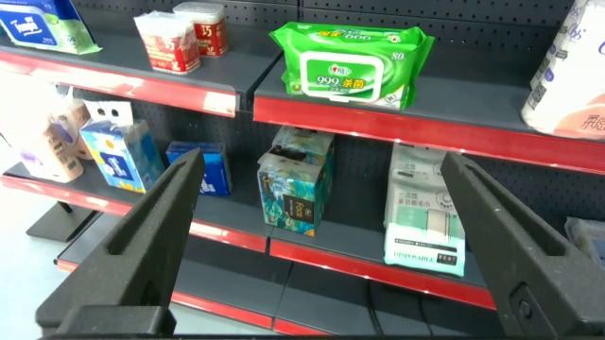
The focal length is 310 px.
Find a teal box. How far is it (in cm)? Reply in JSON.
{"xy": [120, 144], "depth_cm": 73.5}
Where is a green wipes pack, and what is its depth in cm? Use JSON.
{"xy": [352, 62], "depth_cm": 41.8}
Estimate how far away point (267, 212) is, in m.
0.75
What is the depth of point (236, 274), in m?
1.05
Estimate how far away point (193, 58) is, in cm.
52.9
